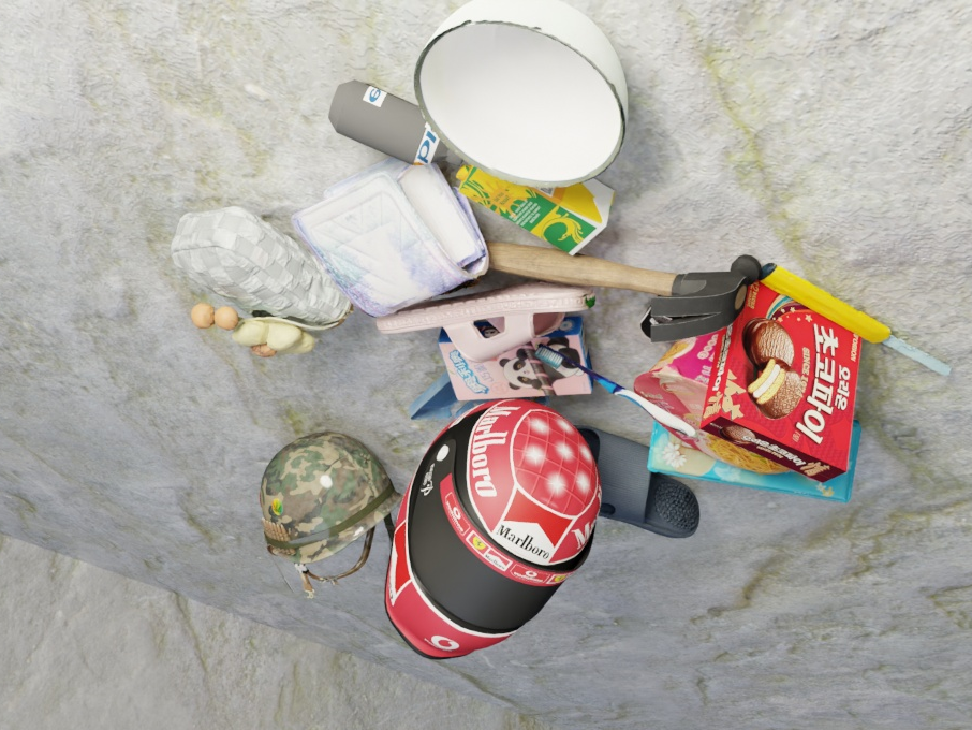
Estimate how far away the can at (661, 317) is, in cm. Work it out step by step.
Opposite edges: (659, 297), (659, 341)
Physical span ≈ 4.3 cm
Span in the image = 341 - 297 = 44 px
Focal length ≈ 980 px
Depth = focal length · physical span / span in the image = 980 · 4.3 / 44 = 95.8 cm
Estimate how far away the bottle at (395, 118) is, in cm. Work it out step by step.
Opposite edges: (330, 105), (461, 162)
Physical span ≈ 11.6 cm
Span in the image = √((461 - 330)² + (162 - 105)²) = 143 px
Depth = focal length · physical span / span in the image = 980 · 11.6 / 143 = 79.5 cm
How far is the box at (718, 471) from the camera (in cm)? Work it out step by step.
Opposite edges: (652, 435), (857, 463)
Physical span ≈ 23.9 cm
Span in the image = √((857 - 652)² + (463 - 435)²) = 207 px
Depth = focal length · physical span / span in the image = 980 · 23.9 / 207 = 113.1 cm
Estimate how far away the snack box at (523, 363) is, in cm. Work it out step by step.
Opposite edges: (446, 369), (588, 353)
Physical span ≈ 15.3 cm
Span in the image = √((588 - 446)² + (369 - 353)²) = 143 px
Depth = focal length · physical span / span in the image = 980 · 15.3 / 143 = 104.9 cm
